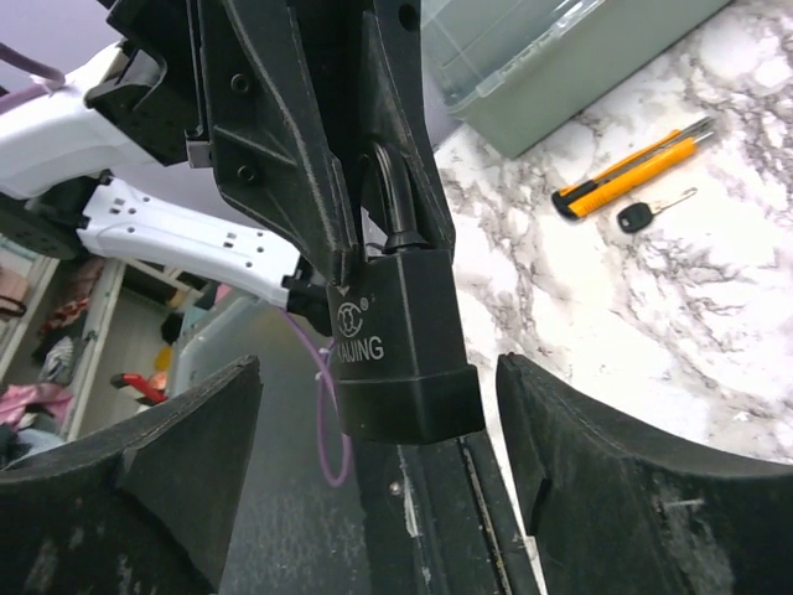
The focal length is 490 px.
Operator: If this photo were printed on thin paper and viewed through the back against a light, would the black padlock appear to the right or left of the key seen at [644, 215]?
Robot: Right.
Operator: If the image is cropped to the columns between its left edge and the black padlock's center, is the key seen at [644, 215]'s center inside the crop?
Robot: No.
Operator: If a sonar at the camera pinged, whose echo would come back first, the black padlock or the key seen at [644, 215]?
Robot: The black padlock.
